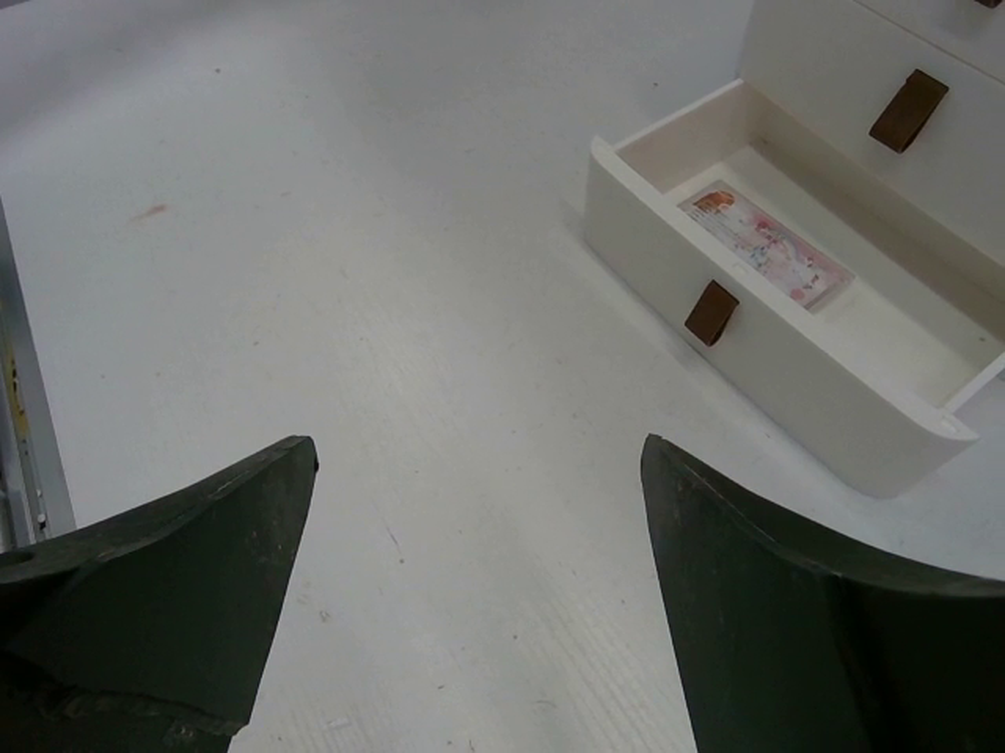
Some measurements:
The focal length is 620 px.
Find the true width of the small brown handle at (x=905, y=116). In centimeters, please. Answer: 2.1 centimeters.
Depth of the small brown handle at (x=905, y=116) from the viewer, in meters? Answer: 0.322 meters.
